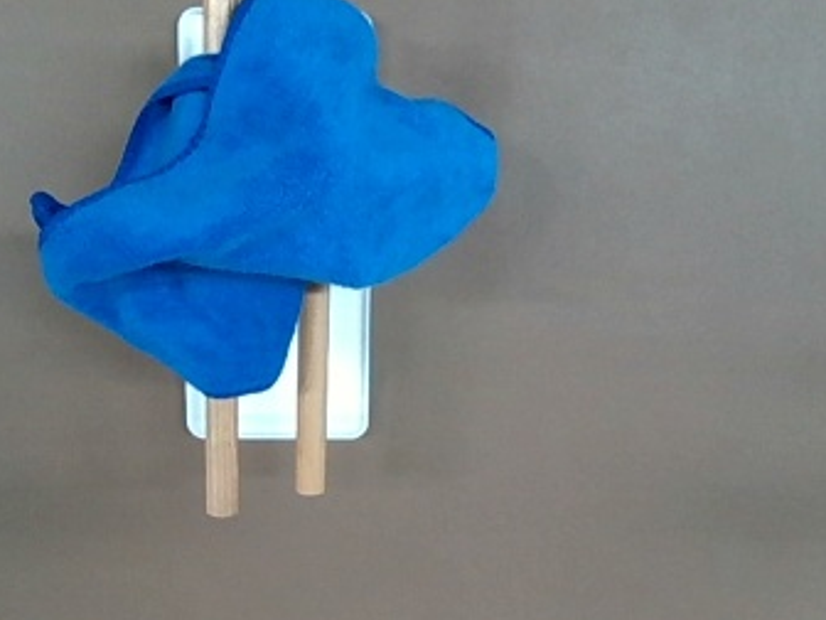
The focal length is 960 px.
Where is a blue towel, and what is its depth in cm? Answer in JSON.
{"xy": [276, 173], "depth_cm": 35.8}
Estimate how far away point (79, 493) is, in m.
0.571
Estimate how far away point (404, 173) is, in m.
0.392
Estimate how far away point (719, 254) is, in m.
0.554
